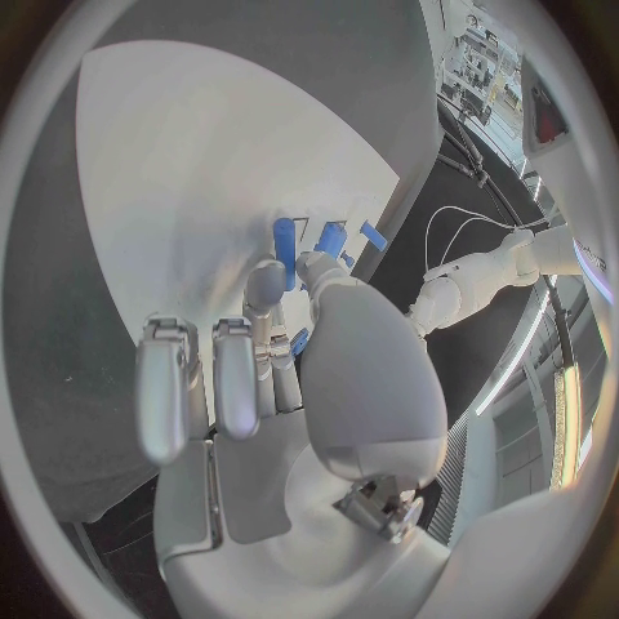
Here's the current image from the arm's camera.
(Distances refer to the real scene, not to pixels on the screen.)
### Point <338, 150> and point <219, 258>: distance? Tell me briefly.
Roughly 11.9 centimeters in a straight line.

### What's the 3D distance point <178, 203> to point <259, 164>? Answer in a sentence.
That's roughly 4.8 centimeters.

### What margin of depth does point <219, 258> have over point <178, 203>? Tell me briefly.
Something like 3.9 centimeters.

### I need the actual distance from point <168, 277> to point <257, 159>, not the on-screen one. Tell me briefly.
Close to 7.4 centimeters.

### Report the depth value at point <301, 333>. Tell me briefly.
Roughly 36.1 centimeters from the viewpoint.

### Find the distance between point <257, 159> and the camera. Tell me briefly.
Close to 8.3 centimeters.

